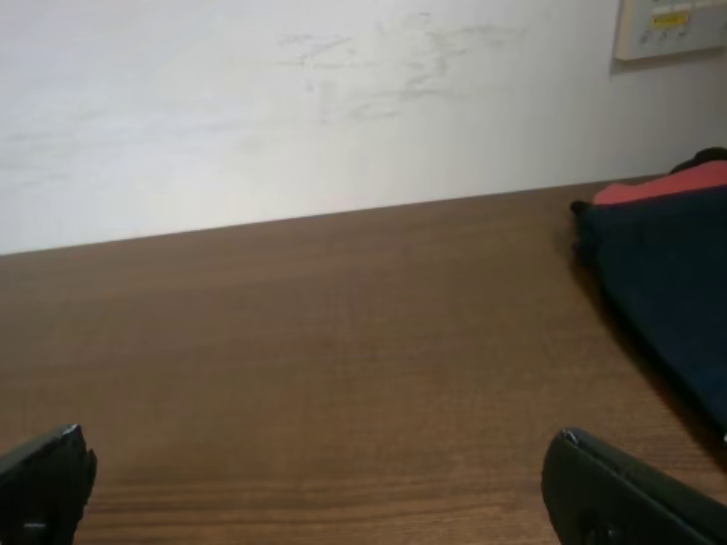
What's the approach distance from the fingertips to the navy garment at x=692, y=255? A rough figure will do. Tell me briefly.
Looks like 0.29 m.
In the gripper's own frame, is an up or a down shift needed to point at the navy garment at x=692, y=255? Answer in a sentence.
Go down.
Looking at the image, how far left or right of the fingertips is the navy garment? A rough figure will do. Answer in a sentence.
My estimate is 0.30 m to the right.
